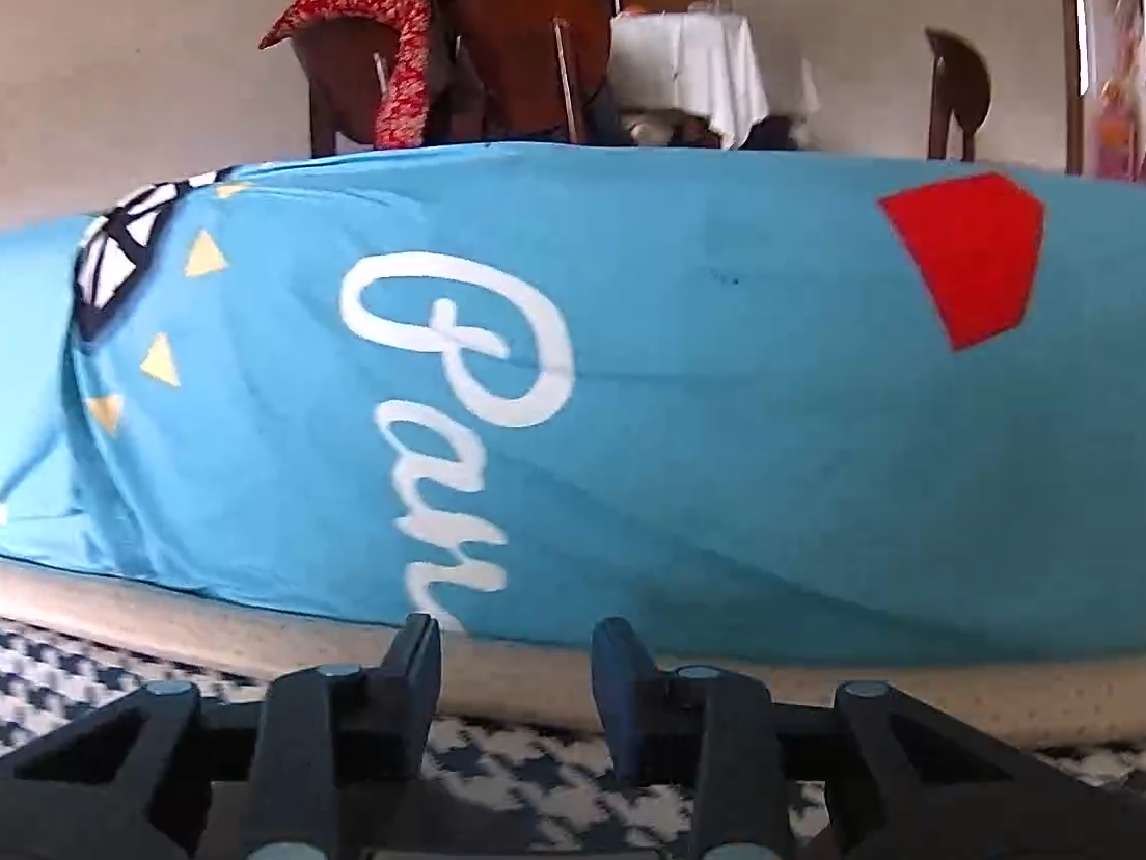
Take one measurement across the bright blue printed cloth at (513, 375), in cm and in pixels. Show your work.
Actual span ≈ 17.8 cm
Edge pixels: (505, 636), (521, 145)
Apparent span = √((521 − 505)² + (636 − 145)²) = 491 px
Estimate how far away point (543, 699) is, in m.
0.246
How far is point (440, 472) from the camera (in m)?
0.268
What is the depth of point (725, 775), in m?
0.069
